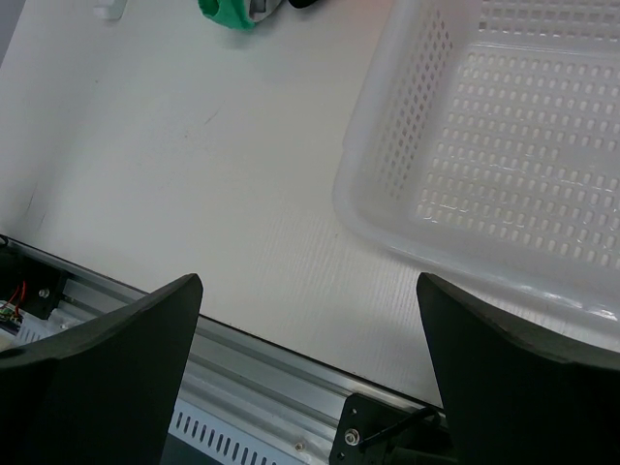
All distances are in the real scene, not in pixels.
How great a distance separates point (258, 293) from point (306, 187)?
0.125m

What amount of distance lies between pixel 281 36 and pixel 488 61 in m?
0.240

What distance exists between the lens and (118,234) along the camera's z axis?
1.615 ft

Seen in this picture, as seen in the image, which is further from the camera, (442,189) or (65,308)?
(65,308)

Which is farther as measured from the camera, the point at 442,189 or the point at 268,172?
the point at 268,172

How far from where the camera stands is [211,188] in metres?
0.452

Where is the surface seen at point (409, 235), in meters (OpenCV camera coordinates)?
(0.069, -0.001, 0.267)

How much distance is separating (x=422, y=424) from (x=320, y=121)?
31.6 centimetres

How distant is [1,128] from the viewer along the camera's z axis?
0.631 m

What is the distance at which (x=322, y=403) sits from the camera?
0.362 metres

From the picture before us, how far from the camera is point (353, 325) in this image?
0.367 meters

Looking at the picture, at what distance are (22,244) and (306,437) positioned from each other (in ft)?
1.649

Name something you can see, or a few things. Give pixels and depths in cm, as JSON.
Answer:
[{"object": "white basket", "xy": [504, 145], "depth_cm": 34.6}]

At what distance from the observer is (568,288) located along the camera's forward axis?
0.759 ft

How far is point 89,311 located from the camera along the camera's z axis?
484 mm

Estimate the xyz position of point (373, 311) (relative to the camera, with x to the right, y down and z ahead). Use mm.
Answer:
(60, 71, 363)

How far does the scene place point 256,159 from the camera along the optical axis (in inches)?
17.25

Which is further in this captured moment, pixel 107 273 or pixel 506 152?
pixel 107 273
